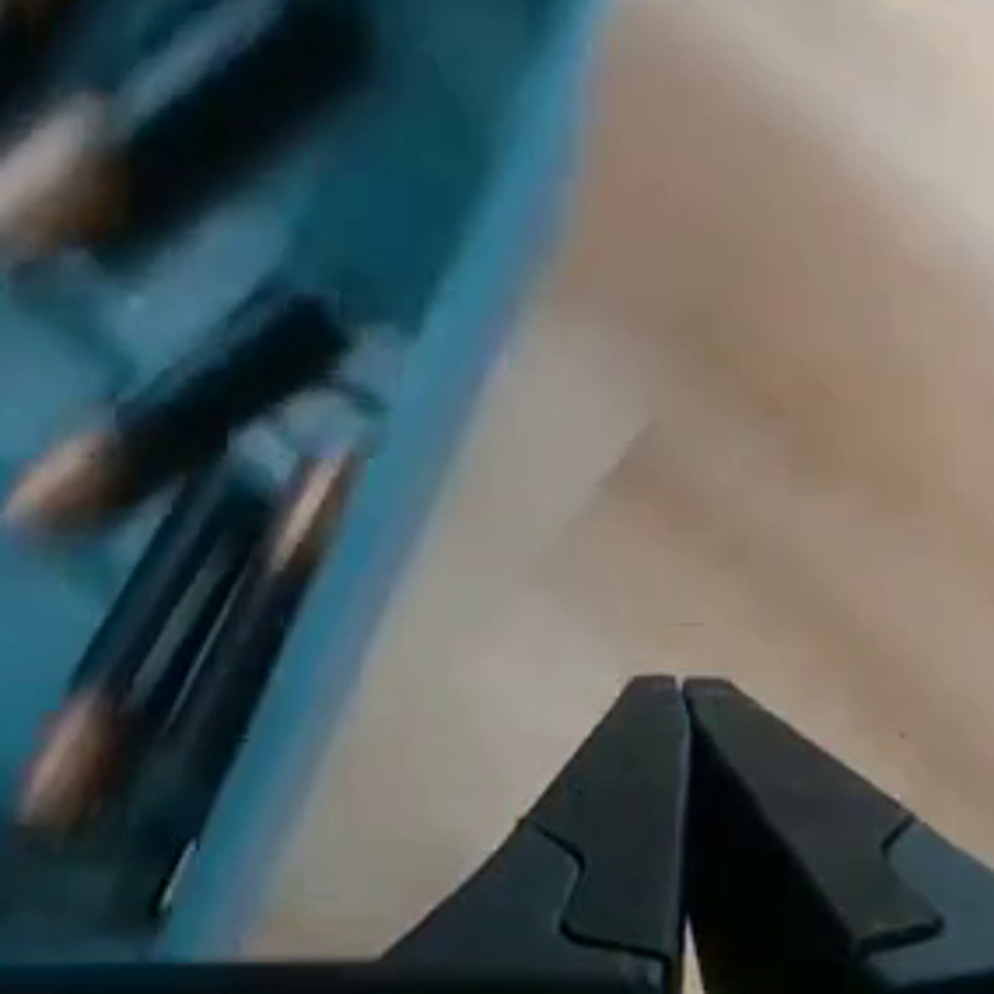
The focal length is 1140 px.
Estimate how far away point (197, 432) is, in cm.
14.2
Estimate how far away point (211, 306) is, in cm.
14.3
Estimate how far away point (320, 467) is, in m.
0.141
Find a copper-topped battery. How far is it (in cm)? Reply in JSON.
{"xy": [271, 351], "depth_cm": 14.1}
